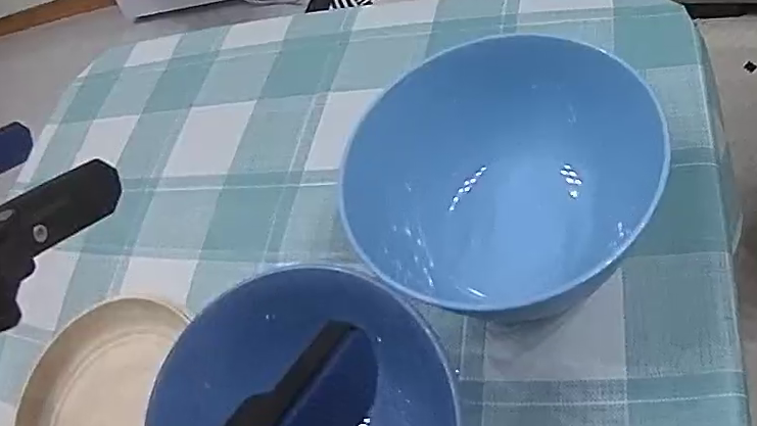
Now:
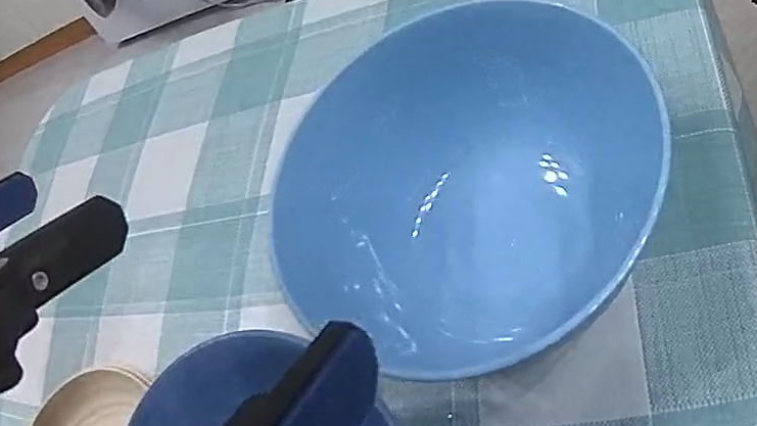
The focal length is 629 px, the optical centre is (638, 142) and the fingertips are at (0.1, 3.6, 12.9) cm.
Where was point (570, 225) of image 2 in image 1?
[575, 221]
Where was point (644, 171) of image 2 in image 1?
[643, 185]
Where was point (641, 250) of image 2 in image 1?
[632, 243]
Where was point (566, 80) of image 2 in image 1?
[586, 107]
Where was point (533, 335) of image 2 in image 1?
[539, 301]
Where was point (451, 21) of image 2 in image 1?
[502, 45]
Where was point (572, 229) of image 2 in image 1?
[576, 224]
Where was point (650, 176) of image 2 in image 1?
[647, 189]
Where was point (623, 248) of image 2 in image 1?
[618, 240]
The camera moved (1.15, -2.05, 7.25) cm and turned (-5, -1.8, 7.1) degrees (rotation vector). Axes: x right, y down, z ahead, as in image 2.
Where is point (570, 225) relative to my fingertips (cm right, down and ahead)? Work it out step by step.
Match in image 1: (575, 221)
Lens distortion: small
Without the rotation = (575, 221) rotated by (5, 1.8, -7.1) degrees = (602, 172)
Shift in y = 172 − 225 = -53 px
Pixels from centre = 172 − 142 = 30 px
Depth = (focal length × move down − pixels from centre × move ahead) ÷ shift = (629 × (-2.05) − 30 × 7.25) ÷ (-53) = (-1289.45 − 217.5) ÷ (-53) = -1506.95 ÷ (-53) = 28.4 cm
Right of the camera = (x − centre x) × depth ÷ focal length = (570 − 638) × 28.4 ÷ 629 = -3.1 cm
Down from the camera = (y − centre y) × depth ÷ focal length = (225 − 142) × 28.4 ÷ 629 = 3.7 cm
From the fingertips = (right, down, depth) − fingertips = (-3.1, 3.7, 28.4) − (0.1, 3.6, 12.9) = (-3.2, 0.1, 15.5) cm
Between the fingers? no
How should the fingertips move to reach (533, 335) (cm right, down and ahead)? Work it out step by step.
Match in image 1: (539, 301)
Lens distortion: small
Without the rotation = (539, 301) rotated by (5, 1.8, -7.1) degrees = (577, 253)
Shift in y = 253 − 335 = -82 px
Pixels from centre = 253 − 142 = 111 px
Depth = (focal length × move down − pixels from centre × move ahead) ÷ shift = (629 × (-2.05) − 111 × 7.25) ÷ (-82) = (-1289.45 − 804.75) ÷ (-82) = -2094.2 ÷ (-82) = 25.5 cm
Right of the camera ≈ -4.4 cm
Down from the camera ≈ 8.2 cm
From the fingertips = (right, down, depth) − fingertips = (-4.4, 8.2, 25.5) − (0.1, 3.6, 12.9) = (-4.5, 4.6, 12.6) cm
Between the fingers? no
